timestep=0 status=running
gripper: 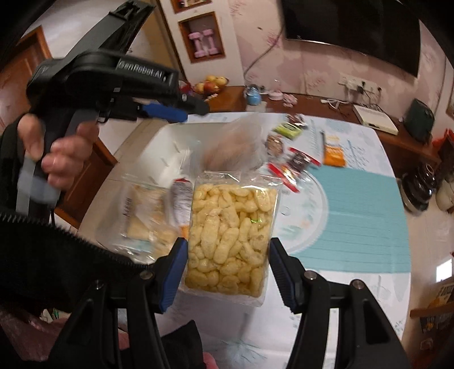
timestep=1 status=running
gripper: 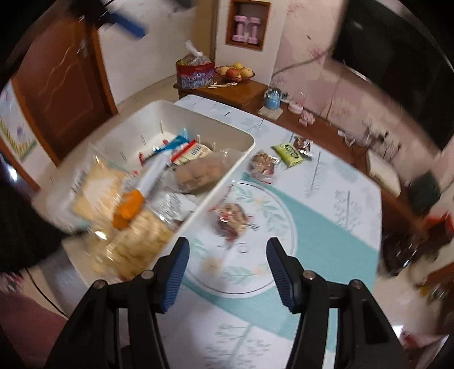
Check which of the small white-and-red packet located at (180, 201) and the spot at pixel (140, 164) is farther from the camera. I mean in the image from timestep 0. the spot at pixel (140, 164)
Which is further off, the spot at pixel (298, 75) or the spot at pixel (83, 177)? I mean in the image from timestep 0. the spot at pixel (83, 177)
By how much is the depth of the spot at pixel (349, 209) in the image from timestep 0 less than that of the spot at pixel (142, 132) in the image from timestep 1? 2.4 inches
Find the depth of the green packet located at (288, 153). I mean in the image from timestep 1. 14.0 inches
